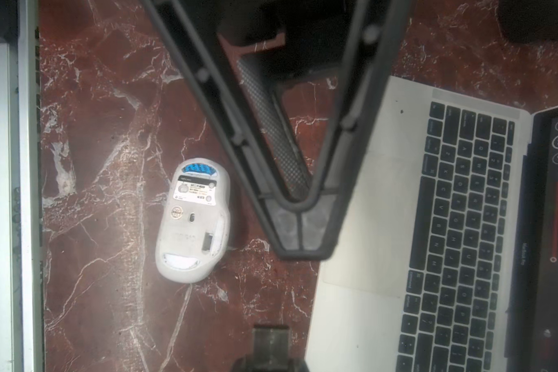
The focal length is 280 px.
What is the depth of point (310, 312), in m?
0.286
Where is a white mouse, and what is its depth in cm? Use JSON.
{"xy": [193, 236], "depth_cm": 25.0}
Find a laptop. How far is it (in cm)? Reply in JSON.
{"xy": [490, 297], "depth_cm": 29.3}
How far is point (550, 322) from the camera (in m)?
0.267
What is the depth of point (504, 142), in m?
0.310
